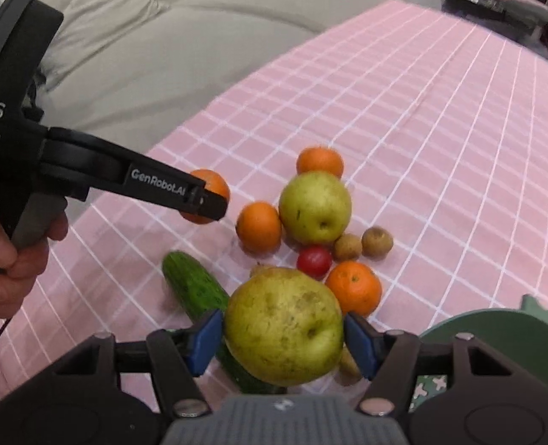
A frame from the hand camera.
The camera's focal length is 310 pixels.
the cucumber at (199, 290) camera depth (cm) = 23.4
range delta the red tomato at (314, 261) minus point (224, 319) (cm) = 12.3
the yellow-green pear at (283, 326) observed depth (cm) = 11.8
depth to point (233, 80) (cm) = 49.5
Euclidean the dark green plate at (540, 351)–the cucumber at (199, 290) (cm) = 26.2
